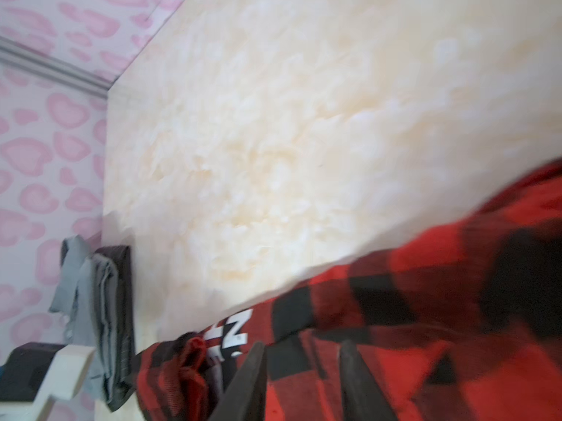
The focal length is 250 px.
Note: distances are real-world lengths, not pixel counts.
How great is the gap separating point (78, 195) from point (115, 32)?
13.35 inches

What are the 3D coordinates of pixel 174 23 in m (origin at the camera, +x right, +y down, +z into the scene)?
(-0.154, -0.258, 0.382)

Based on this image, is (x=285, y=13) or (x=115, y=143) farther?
(x=115, y=143)

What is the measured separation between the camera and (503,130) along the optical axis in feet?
0.383

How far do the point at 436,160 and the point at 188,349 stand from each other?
0.244 m

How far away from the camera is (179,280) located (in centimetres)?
32.6

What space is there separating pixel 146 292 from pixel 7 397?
0.693ft

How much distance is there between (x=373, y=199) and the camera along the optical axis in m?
0.161

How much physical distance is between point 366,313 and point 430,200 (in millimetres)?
72

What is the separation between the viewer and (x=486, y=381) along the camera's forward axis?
98 millimetres

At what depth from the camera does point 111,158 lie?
54.4 cm

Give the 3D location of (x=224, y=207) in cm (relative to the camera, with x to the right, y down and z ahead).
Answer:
(-5.9, -0.3, 27.1)

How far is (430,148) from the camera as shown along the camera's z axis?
0.456 ft

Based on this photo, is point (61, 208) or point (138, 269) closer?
point (138, 269)

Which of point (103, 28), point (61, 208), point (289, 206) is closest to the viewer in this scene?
point (289, 206)

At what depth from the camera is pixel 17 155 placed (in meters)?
0.540

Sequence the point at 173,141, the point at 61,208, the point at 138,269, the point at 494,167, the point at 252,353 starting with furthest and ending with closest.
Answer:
1. the point at 61,208
2. the point at 138,269
3. the point at 173,141
4. the point at 494,167
5. the point at 252,353

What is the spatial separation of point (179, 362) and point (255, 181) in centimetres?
16.6

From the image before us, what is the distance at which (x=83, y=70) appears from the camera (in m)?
0.592

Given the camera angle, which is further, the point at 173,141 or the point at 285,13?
the point at 173,141

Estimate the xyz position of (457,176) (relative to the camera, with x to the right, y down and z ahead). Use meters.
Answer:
(0.098, -0.018, 0.129)

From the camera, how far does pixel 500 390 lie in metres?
0.095

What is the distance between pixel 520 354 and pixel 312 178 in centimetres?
14.9
